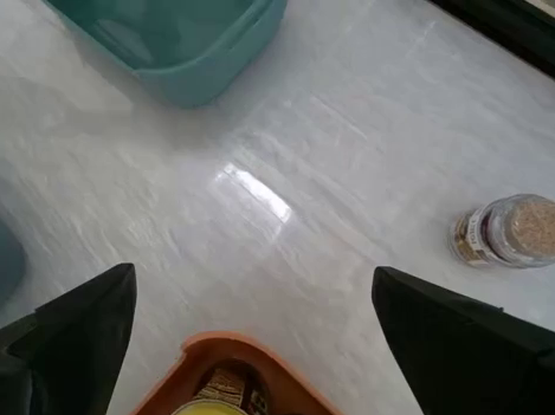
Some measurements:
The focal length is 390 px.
Q: Is the jar at (516, 234) located at the right of the gripper, in this picture?
A: Yes.
Q: How far ahead along the tool axis is the jar at (516, 234) from the TCP in centimeters? Digits only.
A: 8.8
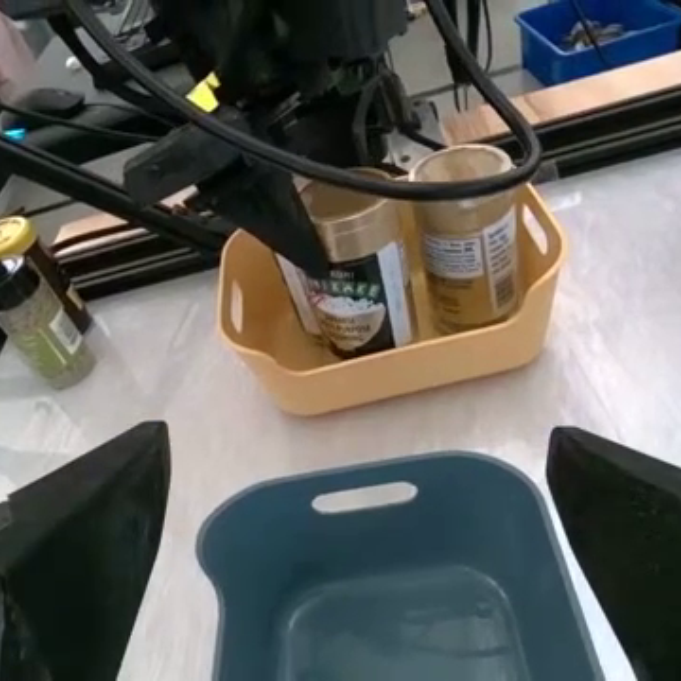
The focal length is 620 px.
Q: How far ahead along the tool axis is the yellow bin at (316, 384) from the TCP in centimeters? Digits only.
A: 24.3
